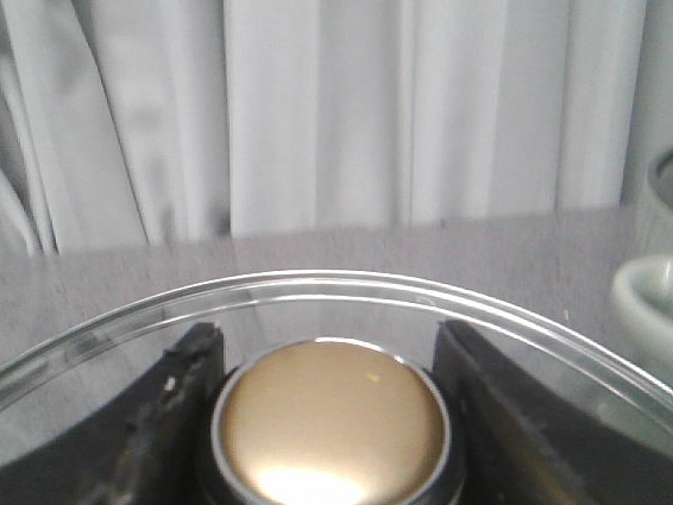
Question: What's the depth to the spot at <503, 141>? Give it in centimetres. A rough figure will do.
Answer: About 55 centimetres.

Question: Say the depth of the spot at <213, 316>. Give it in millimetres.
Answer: About 223 millimetres from the camera.

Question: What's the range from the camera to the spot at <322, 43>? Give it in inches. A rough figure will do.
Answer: 19 inches, roughly.

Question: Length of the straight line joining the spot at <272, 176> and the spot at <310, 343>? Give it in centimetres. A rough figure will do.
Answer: Around 45 centimetres, point to point.

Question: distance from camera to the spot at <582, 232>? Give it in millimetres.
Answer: That's 557 millimetres.

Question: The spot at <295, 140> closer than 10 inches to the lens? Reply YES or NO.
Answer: NO.

